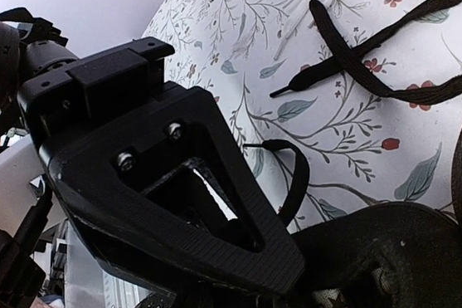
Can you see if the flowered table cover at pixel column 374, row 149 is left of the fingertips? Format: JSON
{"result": false}
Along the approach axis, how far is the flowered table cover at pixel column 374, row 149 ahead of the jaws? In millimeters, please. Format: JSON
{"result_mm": 55}
